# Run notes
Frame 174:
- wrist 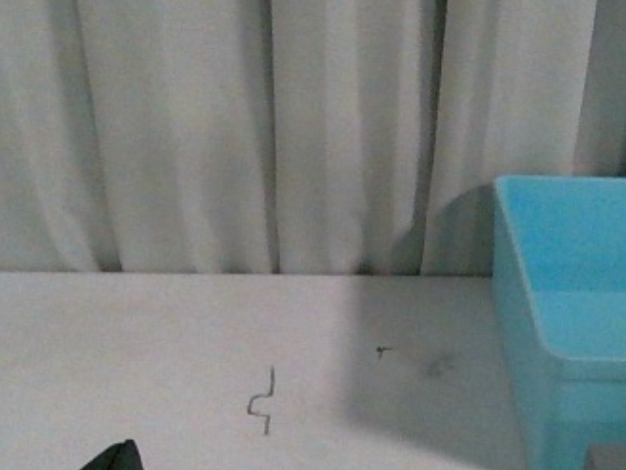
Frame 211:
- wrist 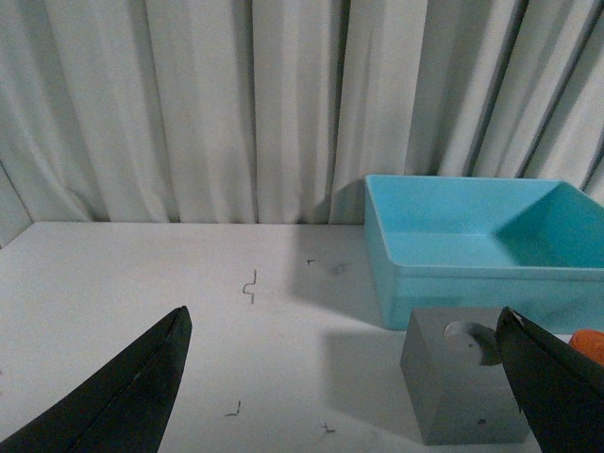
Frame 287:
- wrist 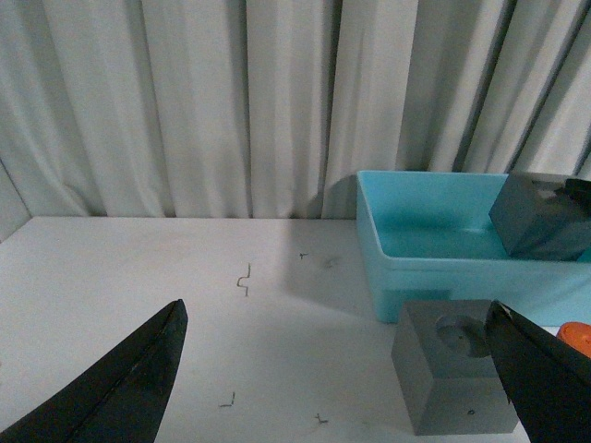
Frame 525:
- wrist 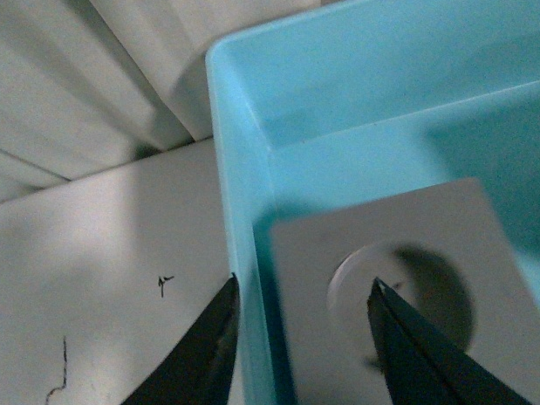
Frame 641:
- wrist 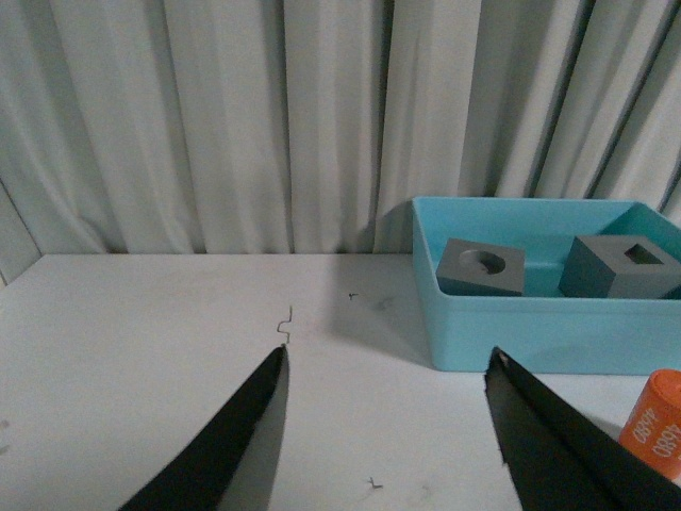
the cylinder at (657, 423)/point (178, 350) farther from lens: Point (178, 350)
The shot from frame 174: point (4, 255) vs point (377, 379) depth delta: 5 inches
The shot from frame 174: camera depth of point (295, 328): 23 inches
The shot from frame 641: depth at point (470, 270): 18 inches
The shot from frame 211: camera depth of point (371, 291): 20 inches
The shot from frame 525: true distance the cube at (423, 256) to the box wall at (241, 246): 3 inches
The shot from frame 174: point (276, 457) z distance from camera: 18 inches
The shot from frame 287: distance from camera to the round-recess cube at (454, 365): 12 inches
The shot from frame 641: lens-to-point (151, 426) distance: 15 inches
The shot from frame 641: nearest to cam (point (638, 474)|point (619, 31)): Point (638, 474)
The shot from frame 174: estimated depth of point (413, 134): 23 inches
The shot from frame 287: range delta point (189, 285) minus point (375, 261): 3 inches
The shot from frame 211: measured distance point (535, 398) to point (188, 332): 3 inches
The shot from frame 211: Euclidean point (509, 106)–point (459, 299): 12 inches
